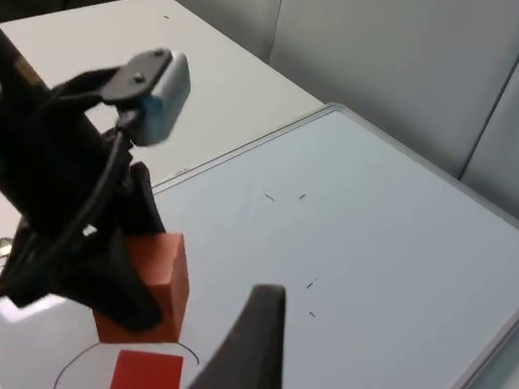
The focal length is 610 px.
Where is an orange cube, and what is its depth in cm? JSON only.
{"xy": [161, 292], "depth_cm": 37.3}
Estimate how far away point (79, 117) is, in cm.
33.8
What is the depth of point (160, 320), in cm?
38.3
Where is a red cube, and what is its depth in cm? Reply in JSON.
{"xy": [145, 372], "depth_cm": 45.5}
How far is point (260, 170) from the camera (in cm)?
77.4
